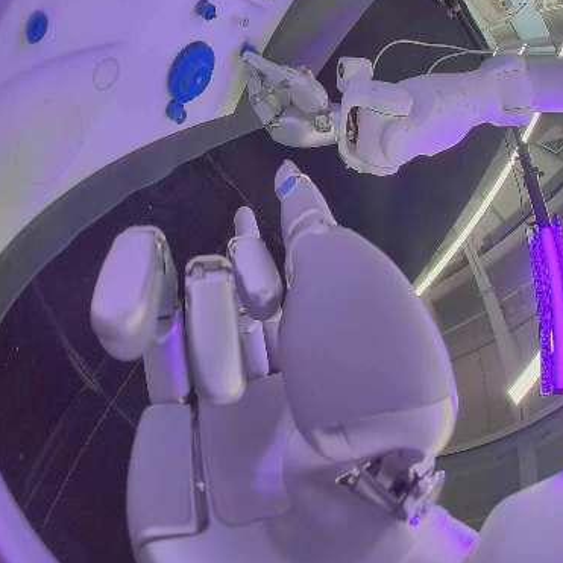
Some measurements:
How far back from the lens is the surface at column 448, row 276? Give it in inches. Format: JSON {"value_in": 95.5}
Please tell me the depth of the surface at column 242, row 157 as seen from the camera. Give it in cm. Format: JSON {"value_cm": 92.2}
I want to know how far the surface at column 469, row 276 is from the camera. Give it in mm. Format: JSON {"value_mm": 2168}
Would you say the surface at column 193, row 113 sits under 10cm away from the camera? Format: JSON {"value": false}
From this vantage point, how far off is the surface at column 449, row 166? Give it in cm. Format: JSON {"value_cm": 85.0}
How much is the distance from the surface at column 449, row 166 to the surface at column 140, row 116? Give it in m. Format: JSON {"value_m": 1.382}
